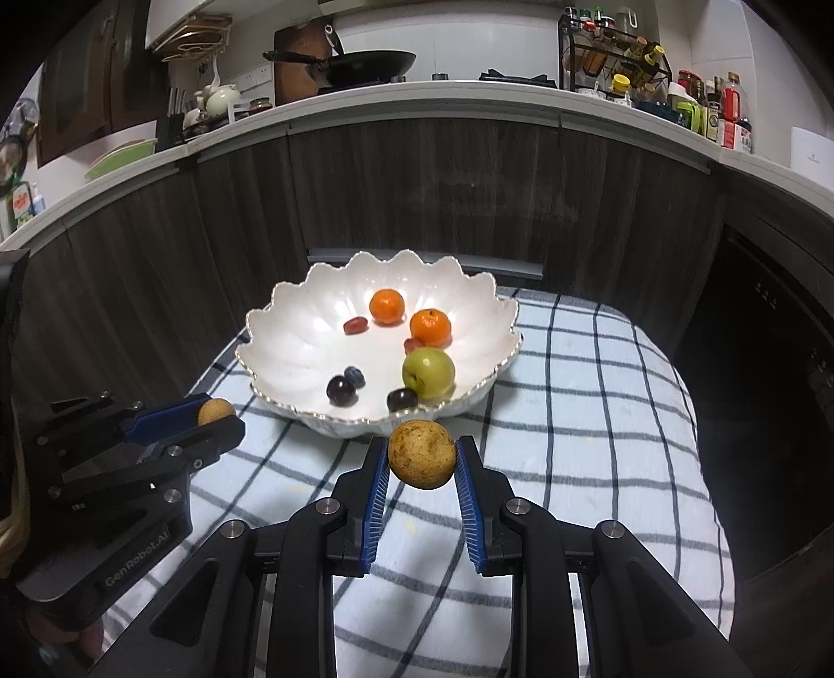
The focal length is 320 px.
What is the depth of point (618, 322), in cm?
39.5
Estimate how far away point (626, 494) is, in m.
0.212
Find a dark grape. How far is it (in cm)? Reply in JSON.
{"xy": [340, 389], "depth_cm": 28.9}
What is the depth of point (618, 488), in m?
0.218
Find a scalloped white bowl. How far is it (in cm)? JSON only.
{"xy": [299, 344], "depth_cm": 36.0}
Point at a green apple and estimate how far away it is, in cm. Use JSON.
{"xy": [427, 368], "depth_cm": 27.9}
